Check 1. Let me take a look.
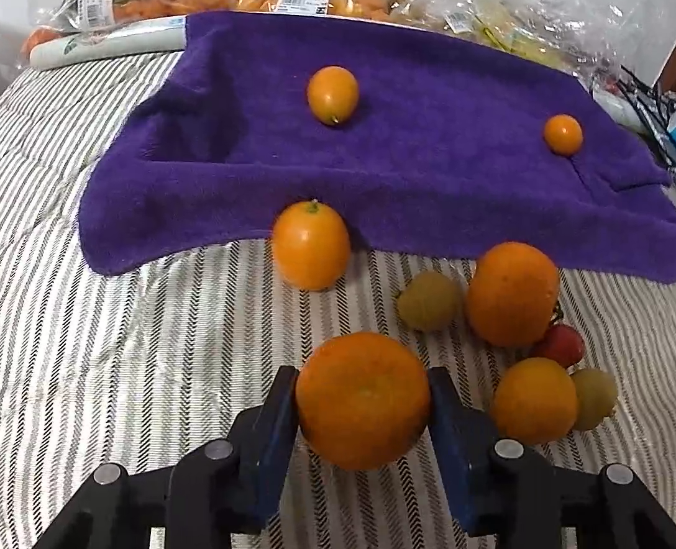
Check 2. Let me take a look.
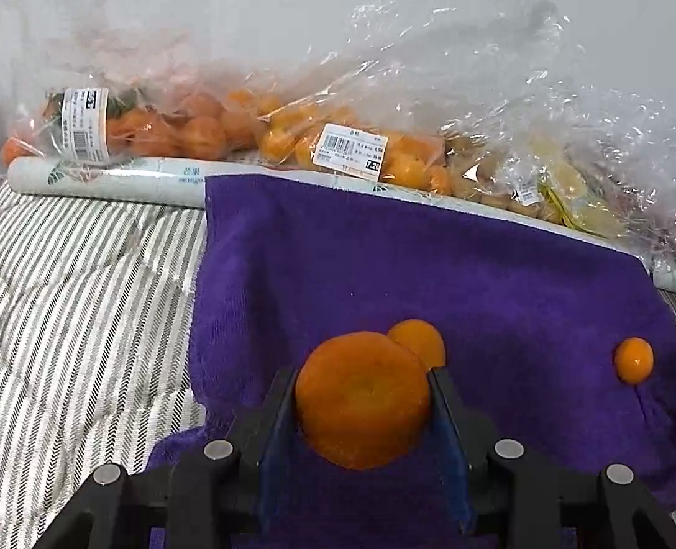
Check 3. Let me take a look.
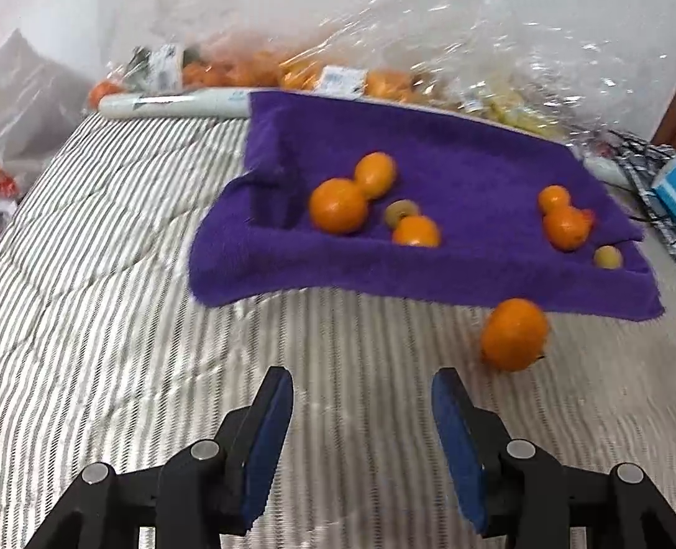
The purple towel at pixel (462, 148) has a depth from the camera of 37.2 cm.
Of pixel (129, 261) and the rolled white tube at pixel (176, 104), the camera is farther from the rolled white tube at pixel (176, 104).
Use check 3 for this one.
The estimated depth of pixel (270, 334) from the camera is 22.4 cm.
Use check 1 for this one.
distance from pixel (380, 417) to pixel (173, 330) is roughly 9.5 cm
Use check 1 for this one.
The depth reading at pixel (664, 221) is 17.7 cm.
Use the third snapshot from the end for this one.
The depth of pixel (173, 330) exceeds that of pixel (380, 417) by 5.3 cm.
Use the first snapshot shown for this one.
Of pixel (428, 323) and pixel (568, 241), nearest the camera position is pixel (428, 323).
